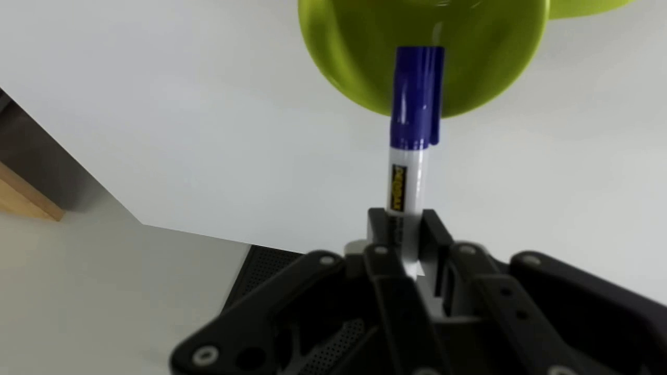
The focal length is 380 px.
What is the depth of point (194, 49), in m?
0.299
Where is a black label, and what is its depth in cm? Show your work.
Position in the image: (399, 170)
Edge pixels: (396, 211), (399, 165)
Size in pixels = sqrt((399 - 396)^2 + (211 - 165)^2) = 46 px
Real size ≈ 1.9 cm
Distance = focal length * real size / size in pixels = 380 * 1.9 / 46 = 15.7 cm
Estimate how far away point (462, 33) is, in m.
0.158
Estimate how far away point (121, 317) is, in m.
0.848
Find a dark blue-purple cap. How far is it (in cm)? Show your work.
Position in the image: (420, 60)
Edge pixels: (413, 149), (420, 46)
Size in pixels = sqrt((420 - 413)^2 + (149 - 46)^2) = 103 px
Real size ≈ 3.7 cm
Distance = focal length * real size / size in pixels = 380 * 3.7 / 103 = 13.7 cm
